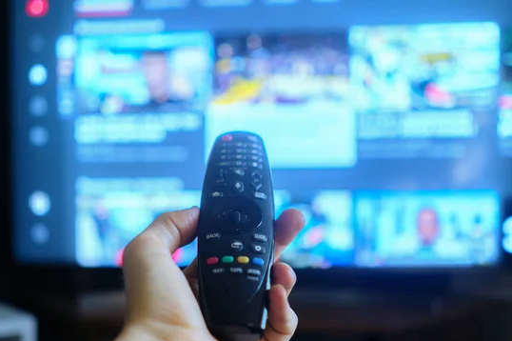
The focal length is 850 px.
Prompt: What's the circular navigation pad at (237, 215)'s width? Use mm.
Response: approx. 33 millimetres

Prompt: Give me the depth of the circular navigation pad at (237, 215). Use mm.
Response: approx. 586 millimetres

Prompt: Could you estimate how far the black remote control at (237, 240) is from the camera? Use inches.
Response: approx. 22.9 inches

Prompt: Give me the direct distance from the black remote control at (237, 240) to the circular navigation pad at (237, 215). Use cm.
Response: approx. 1.8 centimetres

